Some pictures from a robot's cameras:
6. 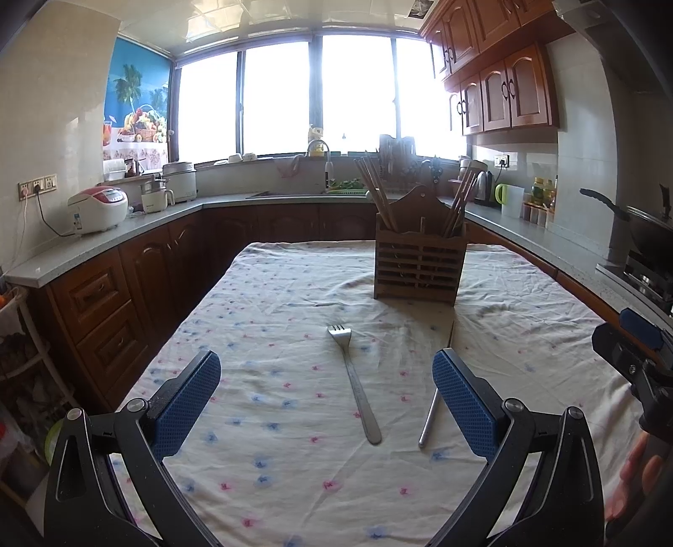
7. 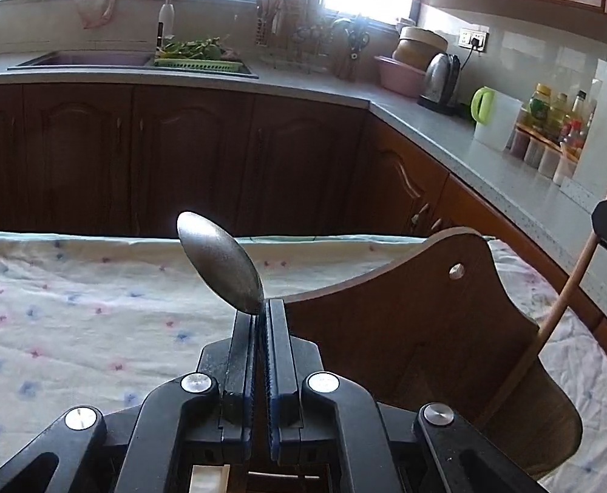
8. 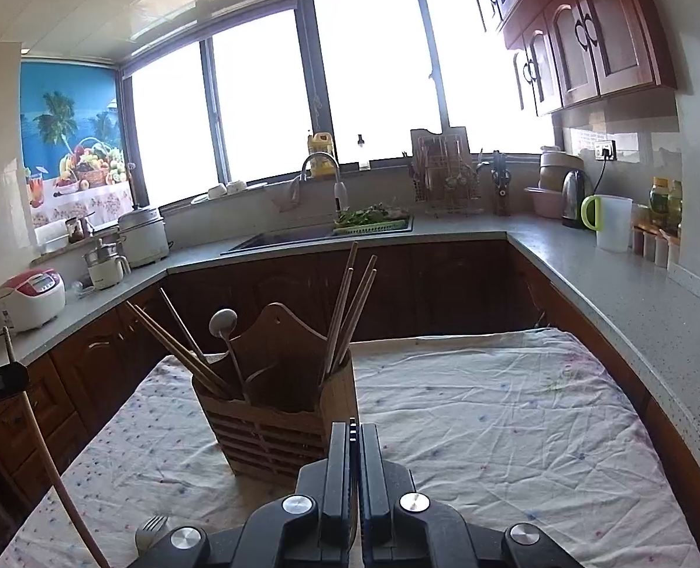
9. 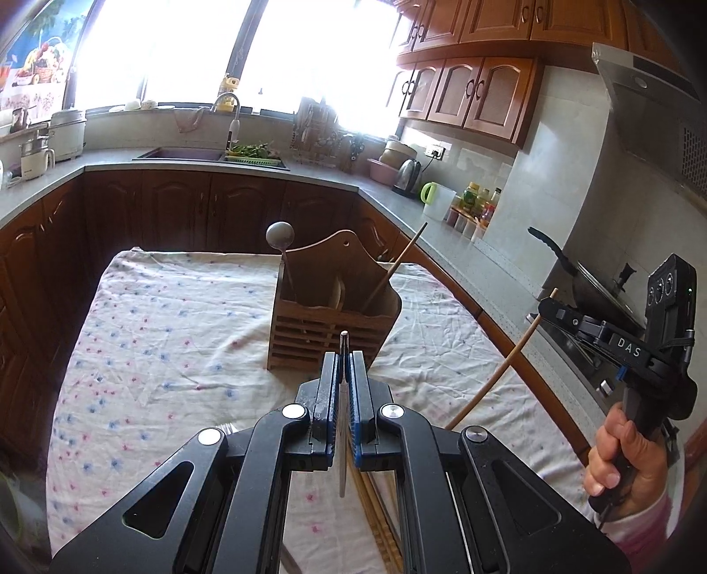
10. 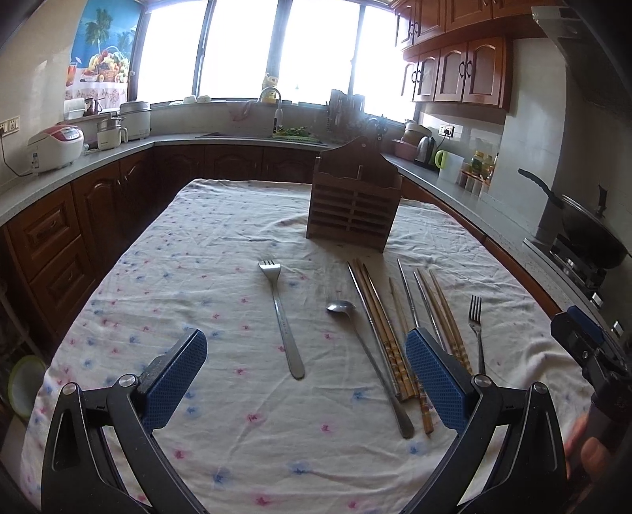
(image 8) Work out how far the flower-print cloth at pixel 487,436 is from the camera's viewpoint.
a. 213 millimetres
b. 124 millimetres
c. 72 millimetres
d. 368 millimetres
d.
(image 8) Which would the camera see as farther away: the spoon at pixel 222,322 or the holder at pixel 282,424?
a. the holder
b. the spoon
b.
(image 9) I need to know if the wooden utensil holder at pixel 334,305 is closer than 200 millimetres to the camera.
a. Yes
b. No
b.
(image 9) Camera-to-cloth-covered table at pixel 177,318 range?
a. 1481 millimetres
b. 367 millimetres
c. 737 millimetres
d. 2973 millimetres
b.
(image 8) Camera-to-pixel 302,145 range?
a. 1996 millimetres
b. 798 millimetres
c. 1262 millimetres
a.
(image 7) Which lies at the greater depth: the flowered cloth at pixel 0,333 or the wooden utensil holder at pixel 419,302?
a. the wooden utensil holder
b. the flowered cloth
b.
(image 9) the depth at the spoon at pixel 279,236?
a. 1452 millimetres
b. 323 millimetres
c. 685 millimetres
b.
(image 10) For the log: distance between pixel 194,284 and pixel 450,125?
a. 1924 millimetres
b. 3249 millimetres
a.
